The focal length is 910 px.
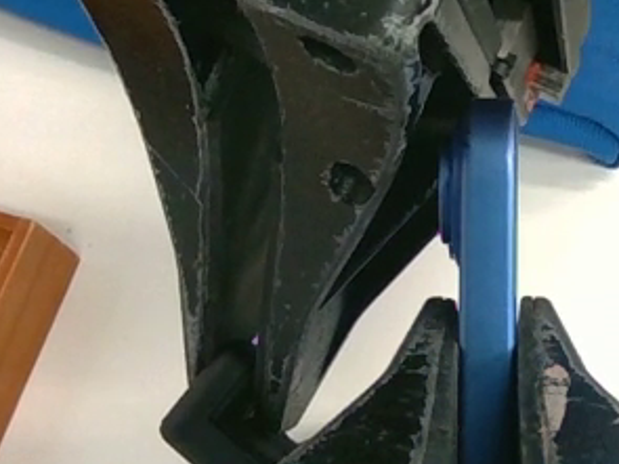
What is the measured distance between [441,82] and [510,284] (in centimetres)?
4.0

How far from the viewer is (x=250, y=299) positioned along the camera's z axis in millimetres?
180

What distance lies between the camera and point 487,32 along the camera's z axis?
0.423 ft

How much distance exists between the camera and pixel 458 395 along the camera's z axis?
0.100 meters

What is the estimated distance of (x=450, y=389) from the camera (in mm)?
105

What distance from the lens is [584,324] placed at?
1.278 ft

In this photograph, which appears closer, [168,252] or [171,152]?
[171,152]

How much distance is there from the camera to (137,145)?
453 millimetres

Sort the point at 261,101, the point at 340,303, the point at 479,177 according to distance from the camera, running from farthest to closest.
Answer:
the point at 340,303
the point at 261,101
the point at 479,177

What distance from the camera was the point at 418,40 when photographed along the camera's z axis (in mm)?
107

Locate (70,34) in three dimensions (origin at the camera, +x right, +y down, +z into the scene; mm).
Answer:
(-110, -94, 462)

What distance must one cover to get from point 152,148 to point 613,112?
0.275 m

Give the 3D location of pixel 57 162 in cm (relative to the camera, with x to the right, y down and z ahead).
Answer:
(-11.3, -3.3, 45.5)

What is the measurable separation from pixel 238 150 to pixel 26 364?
0.288 m

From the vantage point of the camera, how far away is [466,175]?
12.1cm

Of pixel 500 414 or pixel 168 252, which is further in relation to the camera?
pixel 168 252

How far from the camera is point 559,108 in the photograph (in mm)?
381

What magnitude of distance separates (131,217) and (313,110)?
1.051 feet

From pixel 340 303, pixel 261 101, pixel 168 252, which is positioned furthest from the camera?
pixel 168 252

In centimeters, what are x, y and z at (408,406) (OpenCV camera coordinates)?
(1.1, 1.9, 9.8)

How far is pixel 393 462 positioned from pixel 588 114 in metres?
0.327

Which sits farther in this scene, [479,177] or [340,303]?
[340,303]

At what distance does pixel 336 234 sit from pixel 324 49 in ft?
0.136
